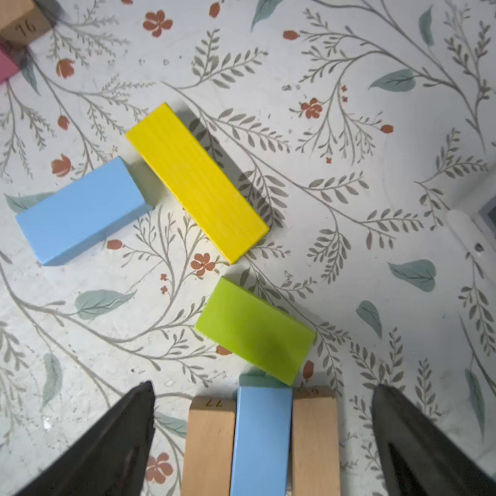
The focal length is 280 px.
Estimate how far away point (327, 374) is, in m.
0.166
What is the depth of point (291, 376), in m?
0.151
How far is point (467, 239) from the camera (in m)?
0.173
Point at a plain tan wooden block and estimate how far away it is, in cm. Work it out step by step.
Location: (211, 412)
Edge pixels: (185, 445), (232, 449)
Size in the image = sqrt((232 - 185)^2 + (449 - 445)^2) = 47 px
Physical size ≈ 2.4 cm
Depth = focal length * physical size / size in the image = 280 * 2.4 / 47 = 14.3 cm
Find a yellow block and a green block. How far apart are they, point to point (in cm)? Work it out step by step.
Yellow block: at (162, 140), depth ≈ 15.4 cm
Green block: at (239, 321), depth ≈ 15.0 cm
Gap in the image plane ≈ 10.2 cm
Depth gap = 15.4 - 15.0 = 0.4 cm
Straight-line distance = sqrt(gap in the image plane^2 + depth gap^2) = sqrt(10.2^2 + 0.4^2) = 10.2 cm
